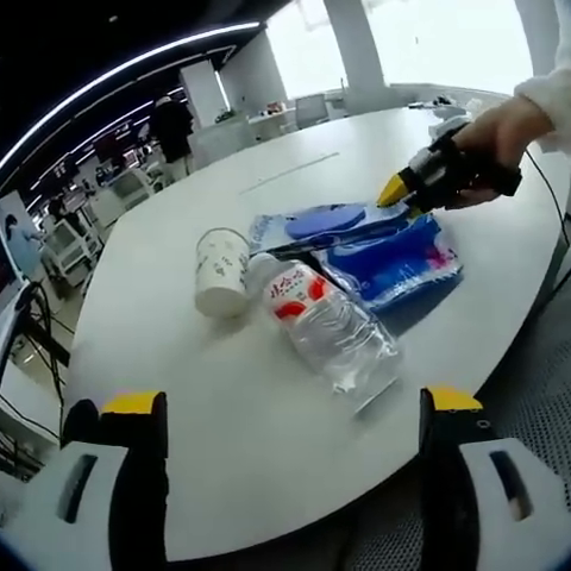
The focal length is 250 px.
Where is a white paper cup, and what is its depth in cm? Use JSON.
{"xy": [223, 249], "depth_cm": 25.0}
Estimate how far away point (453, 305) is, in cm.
20.0
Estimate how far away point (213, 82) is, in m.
4.290
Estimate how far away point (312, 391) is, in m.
0.184
